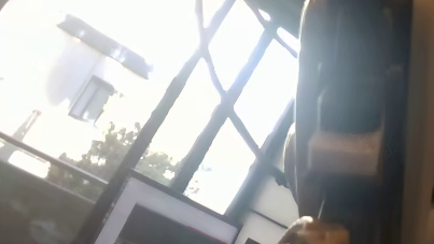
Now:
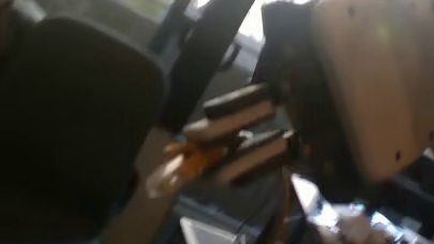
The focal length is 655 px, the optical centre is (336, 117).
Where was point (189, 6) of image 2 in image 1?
out of view
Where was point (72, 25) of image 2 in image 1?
out of view
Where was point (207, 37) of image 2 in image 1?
out of view
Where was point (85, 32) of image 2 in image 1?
out of view
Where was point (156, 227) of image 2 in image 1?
out of view
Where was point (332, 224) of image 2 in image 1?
out of view
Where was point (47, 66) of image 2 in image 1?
out of view
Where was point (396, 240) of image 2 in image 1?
out of view
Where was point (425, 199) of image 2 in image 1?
out of view
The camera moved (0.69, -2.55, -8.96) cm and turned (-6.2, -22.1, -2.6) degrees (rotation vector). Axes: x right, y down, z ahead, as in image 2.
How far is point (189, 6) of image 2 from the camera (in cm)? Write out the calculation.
In image 1: out of view, so can't triangulate
Estimated depth ≈ 279.9 cm
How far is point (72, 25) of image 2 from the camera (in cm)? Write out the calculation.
In image 1: out of view, so can't triangulate
Estimated depth ≈ 165.6 cm
